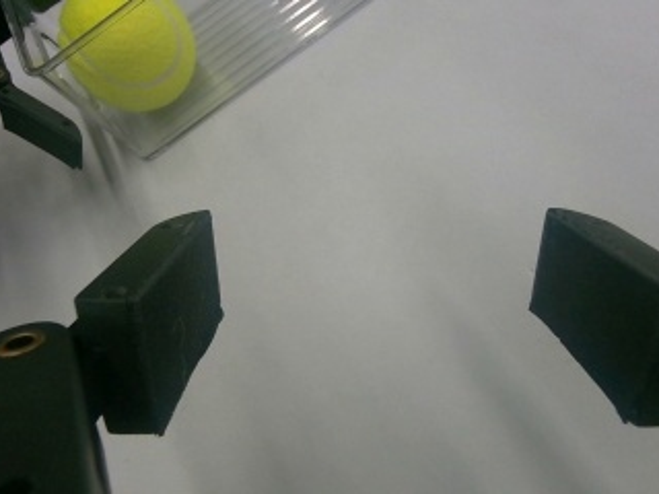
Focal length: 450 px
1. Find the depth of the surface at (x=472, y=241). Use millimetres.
178 mm or so.
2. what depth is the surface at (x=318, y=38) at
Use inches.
10.1 in from the camera.
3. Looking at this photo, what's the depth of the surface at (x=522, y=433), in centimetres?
Close to 14.5 cm.
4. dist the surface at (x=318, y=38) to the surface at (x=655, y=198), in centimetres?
18.9 cm or so.
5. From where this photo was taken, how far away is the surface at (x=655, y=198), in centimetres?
About 16.1 cm from the camera.
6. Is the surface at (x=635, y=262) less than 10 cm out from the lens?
Yes
